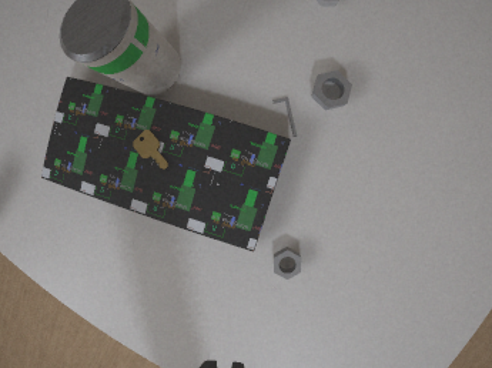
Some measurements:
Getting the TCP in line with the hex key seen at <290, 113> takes 27 millimeters to the right and 110 millimeters up.
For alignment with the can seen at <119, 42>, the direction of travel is left.
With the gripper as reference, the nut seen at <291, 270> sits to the right.
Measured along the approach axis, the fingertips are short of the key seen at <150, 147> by 191 millimeters.
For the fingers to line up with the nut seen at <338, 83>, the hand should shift 72 millimeters to the right.
